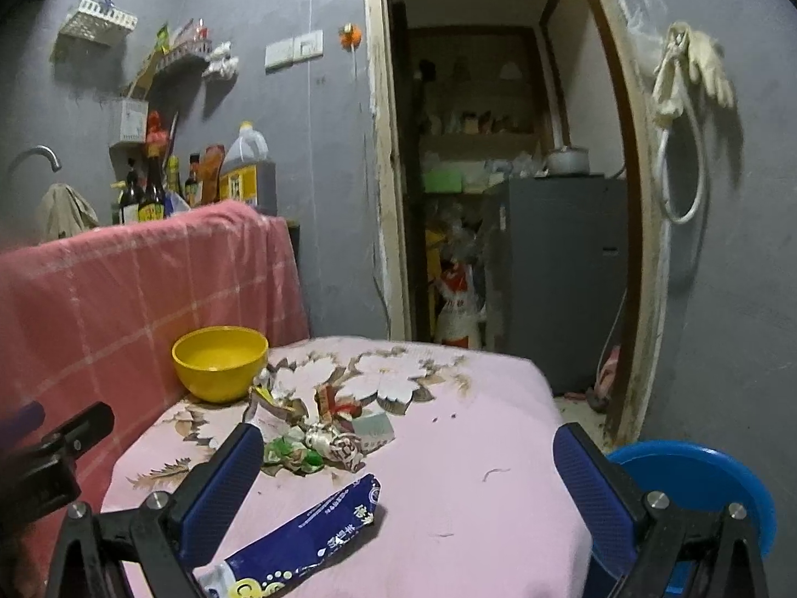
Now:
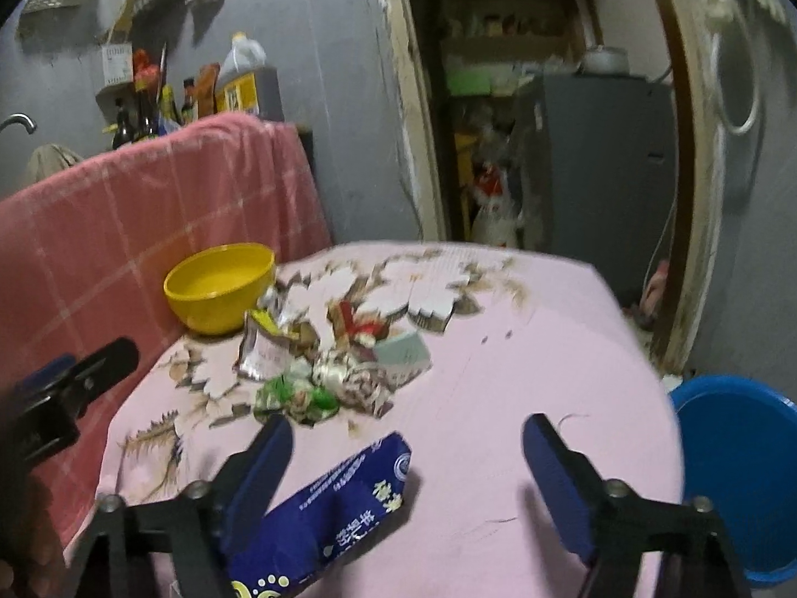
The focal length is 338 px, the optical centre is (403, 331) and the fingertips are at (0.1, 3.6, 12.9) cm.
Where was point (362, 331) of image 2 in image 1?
[341, 410]
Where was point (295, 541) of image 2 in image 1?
[295, 547]
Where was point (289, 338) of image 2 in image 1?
[286, 410]
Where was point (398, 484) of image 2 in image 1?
[371, 506]
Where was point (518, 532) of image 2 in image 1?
[455, 542]
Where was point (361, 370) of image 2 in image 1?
[343, 437]
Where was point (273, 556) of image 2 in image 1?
[277, 557]
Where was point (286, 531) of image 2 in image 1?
[288, 541]
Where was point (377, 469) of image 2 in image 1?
[356, 498]
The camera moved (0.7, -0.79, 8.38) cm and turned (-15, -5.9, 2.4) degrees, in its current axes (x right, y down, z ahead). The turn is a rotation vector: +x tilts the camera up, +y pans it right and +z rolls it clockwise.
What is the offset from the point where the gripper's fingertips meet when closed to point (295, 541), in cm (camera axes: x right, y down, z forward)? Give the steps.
Match in image 1: (295, 547)
Lens distortion: too large to triangulate
Depth ≈ 12.9 cm
Right of the camera ≈ -5.0 cm
Down from the camera ≈ 9.8 cm
From the fingertips = (right, down, depth) - fingertips = (-5.0, 9.8, 12.9) - (0.1, 3.6, 12.9) = (-5.1, 6.2, 0.0) cm
Would the fingertips close on that exact spot? no
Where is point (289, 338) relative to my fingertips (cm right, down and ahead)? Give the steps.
Match in image 1: (286, 410)
Lens distortion: too large to triangulate
Depth ≈ 23.9 cm
Right of the camera ≈ -8.4 cm
Down from the camera ≈ 0.5 cm
From the fingertips = (right, down, depth) - fingertips = (-8.4, 0.5, 23.9) - (0.1, 3.6, 12.9) = (-8.5, -3.1, 11.0) cm
Would the fingertips close on that exact spot? no
